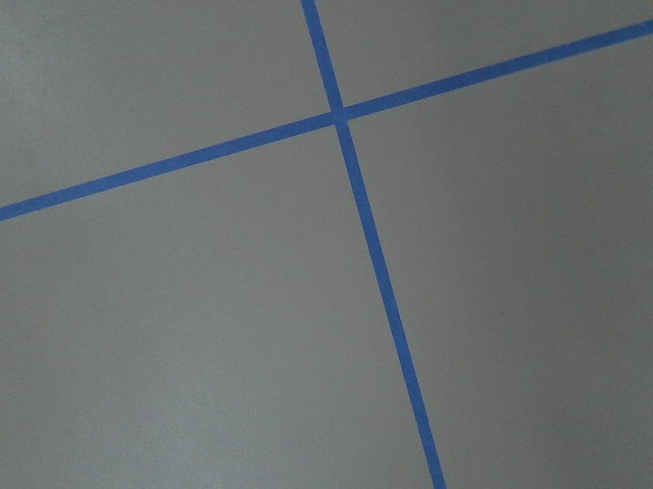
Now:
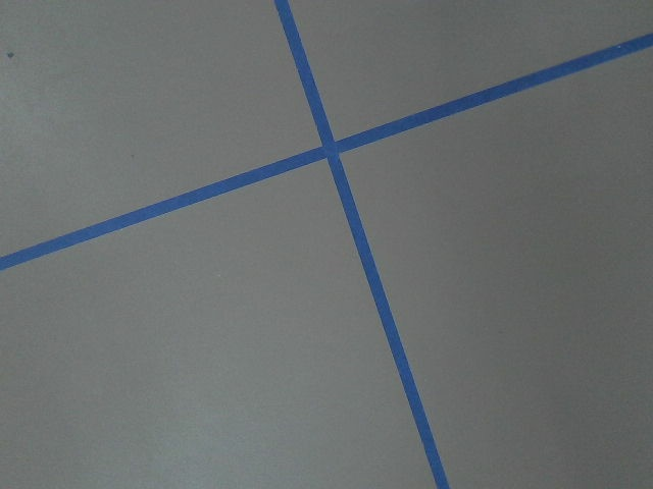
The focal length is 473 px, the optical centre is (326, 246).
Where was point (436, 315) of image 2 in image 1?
[438, 293]
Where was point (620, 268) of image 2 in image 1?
[628, 254]
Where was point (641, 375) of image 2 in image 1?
[640, 364]
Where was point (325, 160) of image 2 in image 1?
[333, 127]
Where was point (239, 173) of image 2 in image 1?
[242, 136]
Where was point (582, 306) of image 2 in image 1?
[586, 291]
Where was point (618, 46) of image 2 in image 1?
[644, 24]
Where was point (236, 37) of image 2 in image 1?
out of view
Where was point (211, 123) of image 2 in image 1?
[216, 81]
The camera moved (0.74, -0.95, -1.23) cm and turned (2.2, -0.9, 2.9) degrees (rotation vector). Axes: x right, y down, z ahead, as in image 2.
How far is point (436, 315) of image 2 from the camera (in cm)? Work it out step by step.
Match in image 1: (438, 293)
Lens distortion: small
Corrected for the turn = (438, 293) rotated by (-2.2, 0.9, -2.9) degrees = (449, 306)
Parallax in x = 449 - 436 = 13 px
Pixels from centre = 449 - 326 = 123 px
Depth = (focal length · move right - pixels from centre · move ahead) / parallax = (473 · 0.74 - 123 · (-1.23)) / 13 = (350.02 - (-151.29)) / 13 = 501.31 / 13 = 38.6 cm
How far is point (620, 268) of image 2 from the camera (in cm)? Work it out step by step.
Match in image 1: (628, 254)
Lens distortion: small
Corrected for the turn = (628, 254) rotated by (-2.2, 0.9, -2.9) degrees = (639, 257)
Parallax in x = 639 - 620 = 19 px
Pixels from centre = 639 - 326 = 313 px
Depth = (focal length · move right - pixels from centre · move ahead) / parallax = (473 · 0.74 - 313 · (-1.23)) / 19 = (350.02 - (-384.99)) / 19 = 735.01 / 19 = 38.7 cm
